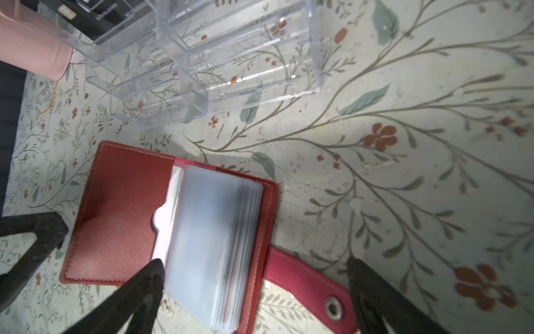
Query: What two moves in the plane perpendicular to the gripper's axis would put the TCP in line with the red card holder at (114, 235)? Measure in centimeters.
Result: left by 11.4cm, down by 2.5cm
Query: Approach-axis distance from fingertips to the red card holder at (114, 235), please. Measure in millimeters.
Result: 44mm
